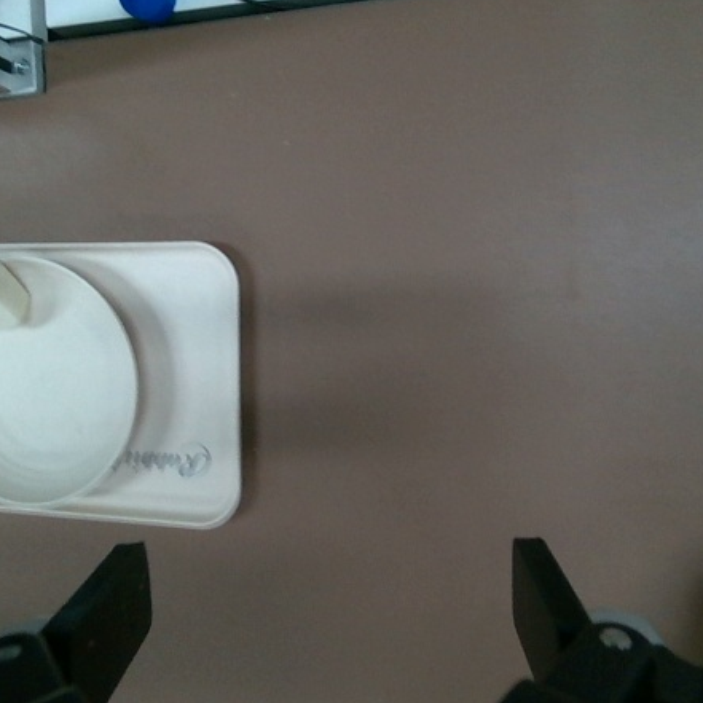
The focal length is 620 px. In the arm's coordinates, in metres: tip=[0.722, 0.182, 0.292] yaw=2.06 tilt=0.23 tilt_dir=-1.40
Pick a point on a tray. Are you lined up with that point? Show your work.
Tray: at (201, 389)
Going straight down, the gripper lands at: (439, 390)
Gap right in the picture ≈ -0.184 m
Gap up in the picture ≈ -0.003 m
Picture right, in the arm's axes = (cos(yaw), sin(yaw)) = (cos(2.06), sin(2.06)) = (-0.470, 0.883)
Picture up, in the arm's axes = (-sin(yaw), cos(yaw)) = (-0.883, -0.470)
Move = gap right × picture right + gap up × picture up = -0.184 × (-0.470, 0.883) + (-0.003) × (-0.883, -0.470) = (0.089, -0.161) m
Goal = tip + move = (0.722, 0.182) + (0.089, -0.161) = (0.811, 0.021) m
Length of the move = √(0.089² + (-0.161)²) = 0.184 m
Lined up (within 0.02 m)? 0.184 ≥ 0.02, so no
